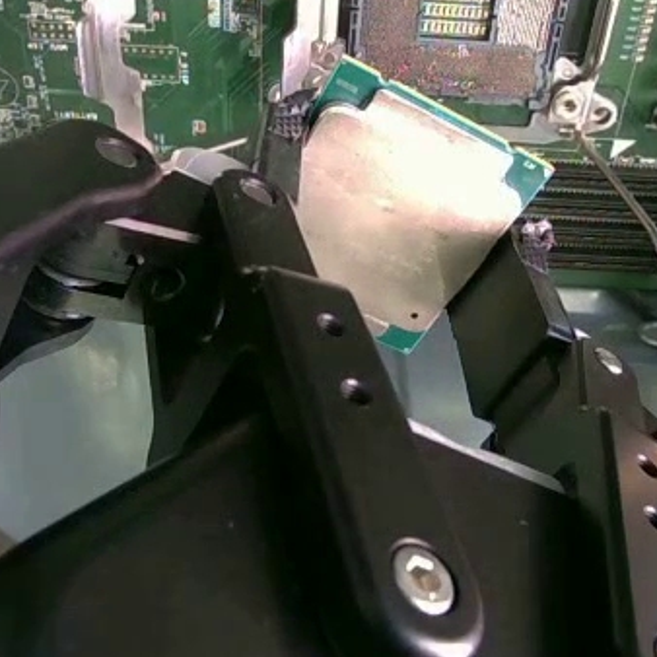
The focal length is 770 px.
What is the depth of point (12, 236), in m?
0.087
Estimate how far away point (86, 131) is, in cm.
11.0
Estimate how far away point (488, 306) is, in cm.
14.6
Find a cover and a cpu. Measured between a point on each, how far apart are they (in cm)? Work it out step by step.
Cover: pixel (121, 16), depth: about 21.4 cm
Cpu: pixel (409, 197), depth: about 14.5 cm
Difference in the image plane: about 9.2 cm
Depth difference = 21.4 - 14.5 = 6.9 cm
Straight-line distance = sqrt(difference in the image plane^2 + depth difference^2) = sqrt(9.2^2 + 6.9^2) = 11.5 cm
